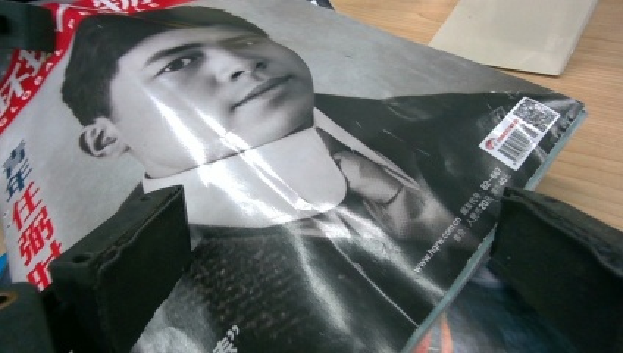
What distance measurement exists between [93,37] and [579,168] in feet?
0.82

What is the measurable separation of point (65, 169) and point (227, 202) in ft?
0.27

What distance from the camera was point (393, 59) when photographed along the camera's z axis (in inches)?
6.29

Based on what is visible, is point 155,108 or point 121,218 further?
point 155,108

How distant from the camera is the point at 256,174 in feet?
0.36

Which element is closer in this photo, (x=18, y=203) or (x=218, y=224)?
(x=218, y=224)

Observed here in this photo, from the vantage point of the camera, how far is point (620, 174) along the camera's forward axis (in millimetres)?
148

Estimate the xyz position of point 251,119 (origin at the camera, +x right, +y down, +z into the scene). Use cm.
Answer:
(-2.3, -2.3, 12.8)

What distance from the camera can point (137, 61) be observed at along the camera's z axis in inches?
5.81

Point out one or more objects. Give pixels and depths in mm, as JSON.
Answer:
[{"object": "small barcode sticker", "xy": [520, 133], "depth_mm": 110}, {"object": "cover", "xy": [294, 183], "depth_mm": 106}]

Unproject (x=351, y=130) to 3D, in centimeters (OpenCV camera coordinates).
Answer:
(1.6, -1.8, 12.3)

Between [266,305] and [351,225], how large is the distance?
0.03m

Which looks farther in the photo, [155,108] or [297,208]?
[155,108]

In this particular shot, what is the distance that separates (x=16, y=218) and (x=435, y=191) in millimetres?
165

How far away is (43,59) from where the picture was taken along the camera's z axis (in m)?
0.17

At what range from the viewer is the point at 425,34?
24.0 cm

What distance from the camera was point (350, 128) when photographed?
0.12 m

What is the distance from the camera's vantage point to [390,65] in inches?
6.14
